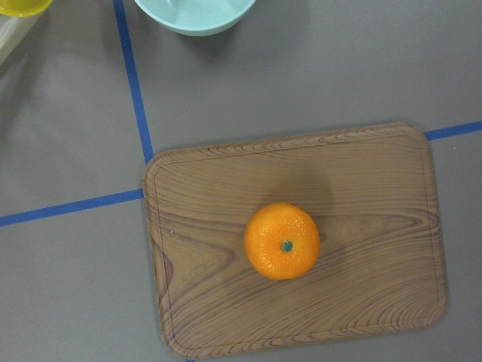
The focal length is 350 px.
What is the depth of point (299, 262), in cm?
30.6
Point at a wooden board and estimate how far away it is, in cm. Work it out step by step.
Pixel: (377, 173)
Opposite edges: (154, 258), (439, 222)
Size in pixels = sqrt((439 - 154)**2 + (258 - 222)**2) = 287 px
Physical size ~ 29.7 cm
Distance from the camera = focal length * physical size / size in pixels = 350 * 29.7 / 287 = 36.2 cm
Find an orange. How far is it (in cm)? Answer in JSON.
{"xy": [283, 241], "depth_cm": 30.6}
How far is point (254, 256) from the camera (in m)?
0.31
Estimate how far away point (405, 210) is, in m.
0.36
